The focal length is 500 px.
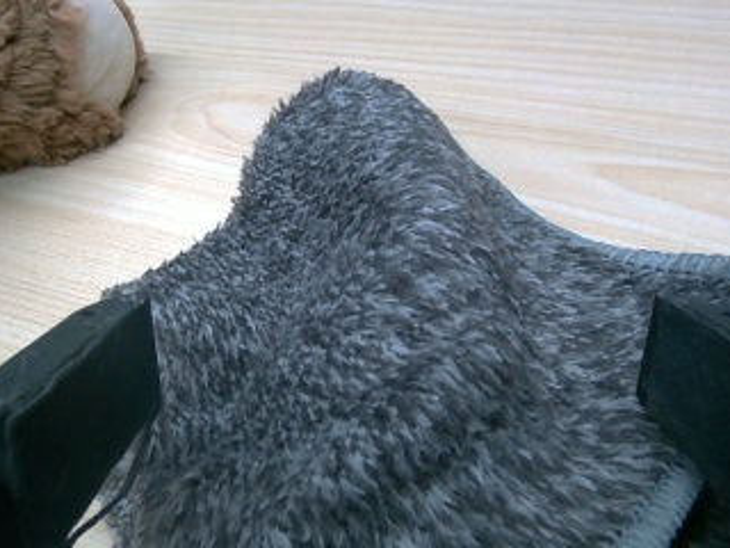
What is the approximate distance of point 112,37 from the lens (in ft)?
0.63

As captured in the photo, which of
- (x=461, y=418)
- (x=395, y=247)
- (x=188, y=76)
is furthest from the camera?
(x=188, y=76)

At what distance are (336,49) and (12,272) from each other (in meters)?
0.16

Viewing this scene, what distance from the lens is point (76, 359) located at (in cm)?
6.5

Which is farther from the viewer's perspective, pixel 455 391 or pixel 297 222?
pixel 297 222

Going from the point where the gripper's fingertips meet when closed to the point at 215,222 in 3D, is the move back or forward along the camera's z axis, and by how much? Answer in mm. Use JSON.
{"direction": "forward", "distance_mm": 53}

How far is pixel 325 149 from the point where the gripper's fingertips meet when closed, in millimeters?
47

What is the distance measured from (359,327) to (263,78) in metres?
0.17

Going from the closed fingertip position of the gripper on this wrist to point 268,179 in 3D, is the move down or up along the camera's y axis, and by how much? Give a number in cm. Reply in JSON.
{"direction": "up", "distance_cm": 3.4}

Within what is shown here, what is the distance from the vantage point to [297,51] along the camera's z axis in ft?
0.77

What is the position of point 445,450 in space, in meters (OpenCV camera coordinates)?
(0.012, 0.026, 0.074)

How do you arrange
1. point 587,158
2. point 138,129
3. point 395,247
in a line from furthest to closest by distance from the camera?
point 138,129, point 587,158, point 395,247

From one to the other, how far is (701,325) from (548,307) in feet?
0.16

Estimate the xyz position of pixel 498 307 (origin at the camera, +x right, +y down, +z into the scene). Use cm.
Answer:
(2.6, 0.6, 9.7)

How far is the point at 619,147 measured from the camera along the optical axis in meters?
0.17

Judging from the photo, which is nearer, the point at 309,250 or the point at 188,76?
the point at 309,250

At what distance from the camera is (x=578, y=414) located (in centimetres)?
9.6

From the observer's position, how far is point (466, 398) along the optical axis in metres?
0.08

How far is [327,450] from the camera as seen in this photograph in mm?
74

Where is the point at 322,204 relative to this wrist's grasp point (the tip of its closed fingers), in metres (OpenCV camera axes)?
(-0.017, -0.024, 0.014)

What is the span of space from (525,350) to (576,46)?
0.571 feet

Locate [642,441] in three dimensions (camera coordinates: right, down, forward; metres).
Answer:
(0.046, 0.028, 0.083)

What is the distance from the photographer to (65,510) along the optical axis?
0.06m

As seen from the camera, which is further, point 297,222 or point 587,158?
point 587,158

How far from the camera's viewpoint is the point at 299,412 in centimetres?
8.5

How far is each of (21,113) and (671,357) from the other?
20.7 centimetres

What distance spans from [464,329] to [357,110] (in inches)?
2.95
